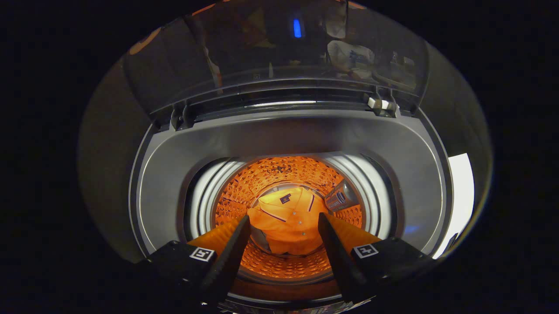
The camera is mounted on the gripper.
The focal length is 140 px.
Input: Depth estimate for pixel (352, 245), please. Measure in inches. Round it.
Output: Around 3 in
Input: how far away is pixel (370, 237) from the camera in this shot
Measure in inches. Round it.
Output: Around 3 in
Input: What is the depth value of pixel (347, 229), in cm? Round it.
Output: Around 10 cm
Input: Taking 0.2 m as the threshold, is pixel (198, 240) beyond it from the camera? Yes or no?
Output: No
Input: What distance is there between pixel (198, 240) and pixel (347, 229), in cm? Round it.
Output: Around 13 cm
